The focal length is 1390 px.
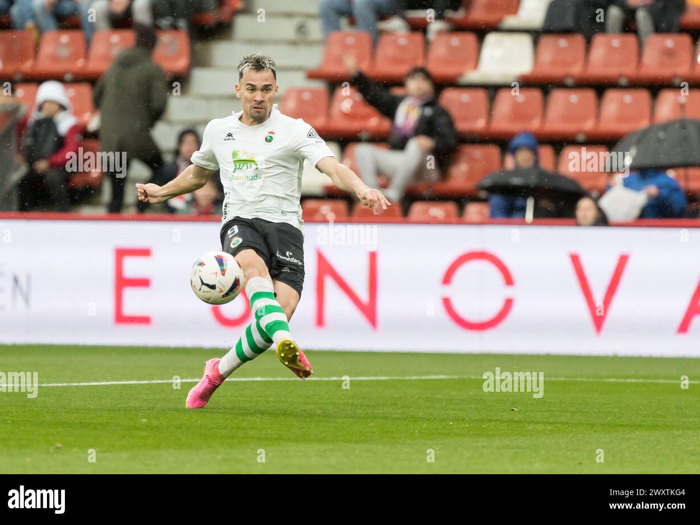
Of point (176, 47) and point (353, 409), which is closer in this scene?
point (353, 409)

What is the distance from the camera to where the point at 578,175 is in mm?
15999

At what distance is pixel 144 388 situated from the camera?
9645 millimetres

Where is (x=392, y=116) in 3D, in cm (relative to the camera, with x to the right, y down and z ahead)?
(48, -168, 1597)

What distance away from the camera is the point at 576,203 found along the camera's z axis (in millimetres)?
14279

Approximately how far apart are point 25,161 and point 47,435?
9169 mm

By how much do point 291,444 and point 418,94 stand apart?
30.3ft

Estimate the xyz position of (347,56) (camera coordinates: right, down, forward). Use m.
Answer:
(-0.03, -2.58, 17.42)

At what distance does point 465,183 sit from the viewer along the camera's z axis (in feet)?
52.3

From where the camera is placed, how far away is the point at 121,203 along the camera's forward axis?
15.6 metres

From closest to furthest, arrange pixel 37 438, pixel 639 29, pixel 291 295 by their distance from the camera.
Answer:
pixel 37 438 → pixel 291 295 → pixel 639 29

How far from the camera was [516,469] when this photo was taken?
6158 millimetres

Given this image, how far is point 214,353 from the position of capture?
42.3ft

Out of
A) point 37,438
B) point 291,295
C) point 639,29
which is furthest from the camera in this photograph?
point 639,29

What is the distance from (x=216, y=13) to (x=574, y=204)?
620 cm

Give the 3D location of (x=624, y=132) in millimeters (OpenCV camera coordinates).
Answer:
(3235, -1533, 16383)

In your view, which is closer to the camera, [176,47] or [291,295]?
[291,295]

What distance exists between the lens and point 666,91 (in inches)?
662

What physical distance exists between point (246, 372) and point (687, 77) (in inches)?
312

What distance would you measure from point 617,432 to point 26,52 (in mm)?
12816

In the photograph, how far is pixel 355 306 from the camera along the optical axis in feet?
44.2

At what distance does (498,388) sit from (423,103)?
5932 mm

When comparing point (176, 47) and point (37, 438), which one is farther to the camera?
point (176, 47)
